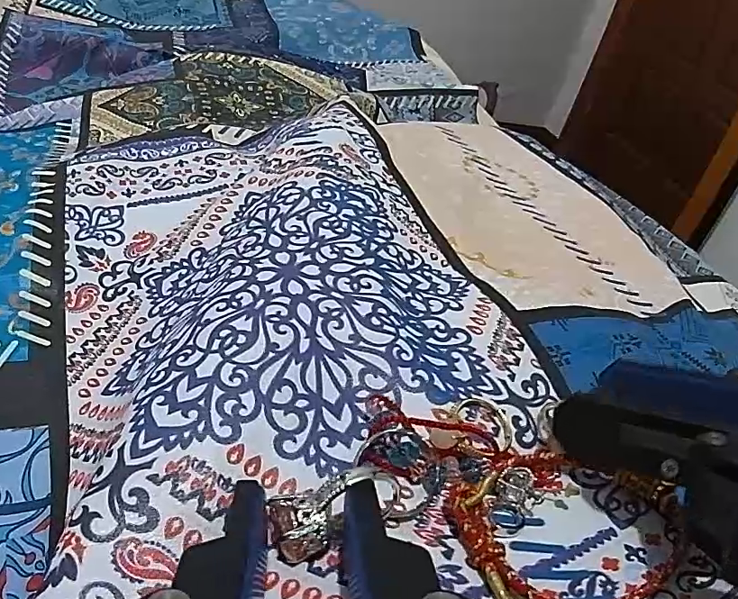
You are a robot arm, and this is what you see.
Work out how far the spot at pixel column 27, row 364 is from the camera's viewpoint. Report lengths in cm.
17.0 centimeters
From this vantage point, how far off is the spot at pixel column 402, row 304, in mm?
183 millimeters
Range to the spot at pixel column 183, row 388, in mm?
137 millimeters
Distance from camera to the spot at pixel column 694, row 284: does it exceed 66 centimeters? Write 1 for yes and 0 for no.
0
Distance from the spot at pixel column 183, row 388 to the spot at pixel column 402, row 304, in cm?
7.8 centimeters
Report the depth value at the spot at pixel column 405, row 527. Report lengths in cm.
12.3 centimeters
